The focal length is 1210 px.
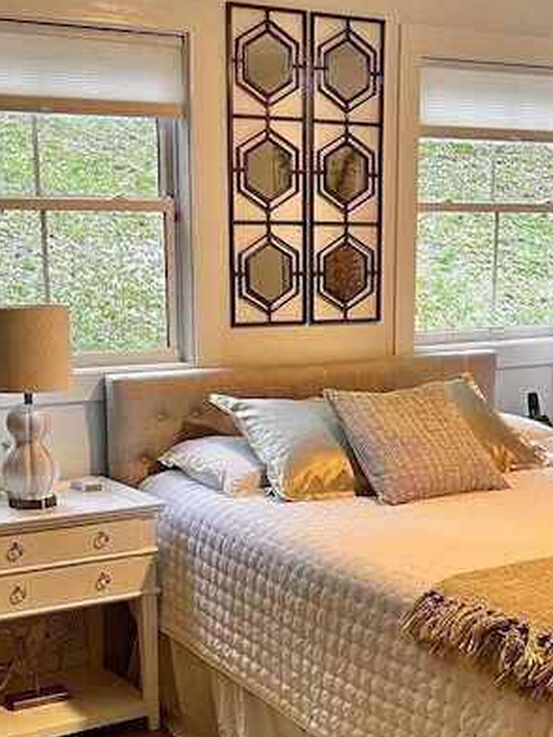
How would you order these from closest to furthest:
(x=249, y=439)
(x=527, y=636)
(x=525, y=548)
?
(x=527, y=636) → (x=525, y=548) → (x=249, y=439)

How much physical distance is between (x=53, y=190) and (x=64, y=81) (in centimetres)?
32

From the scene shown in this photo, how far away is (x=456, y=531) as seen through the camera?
9.90ft

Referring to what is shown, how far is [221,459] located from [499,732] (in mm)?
1586

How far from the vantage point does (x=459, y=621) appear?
2.34 meters

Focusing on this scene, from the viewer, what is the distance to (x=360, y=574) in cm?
272

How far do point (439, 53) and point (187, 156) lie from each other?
3.45 feet

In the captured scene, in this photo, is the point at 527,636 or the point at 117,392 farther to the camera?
the point at 117,392

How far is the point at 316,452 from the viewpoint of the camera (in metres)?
3.53

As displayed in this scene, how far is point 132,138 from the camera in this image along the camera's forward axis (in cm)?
394

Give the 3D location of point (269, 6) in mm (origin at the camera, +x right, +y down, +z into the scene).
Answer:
(-22, -1139, 4062)

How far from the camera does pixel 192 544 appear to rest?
338 centimetres

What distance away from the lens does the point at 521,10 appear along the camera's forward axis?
15.2 ft

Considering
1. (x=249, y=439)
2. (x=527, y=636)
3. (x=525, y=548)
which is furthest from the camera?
(x=249, y=439)

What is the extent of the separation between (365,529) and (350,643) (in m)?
0.44

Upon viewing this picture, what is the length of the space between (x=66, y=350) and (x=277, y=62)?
1319 mm

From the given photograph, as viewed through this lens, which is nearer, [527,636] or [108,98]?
[527,636]

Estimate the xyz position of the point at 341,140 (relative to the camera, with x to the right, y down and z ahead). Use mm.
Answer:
(219, -763, 4259)

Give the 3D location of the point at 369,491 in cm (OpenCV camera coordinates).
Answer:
(28, 37, 359)

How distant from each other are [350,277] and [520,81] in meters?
1.04

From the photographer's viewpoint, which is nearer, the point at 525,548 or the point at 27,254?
the point at 525,548

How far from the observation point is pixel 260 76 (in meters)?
4.07

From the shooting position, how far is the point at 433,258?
4.59 m
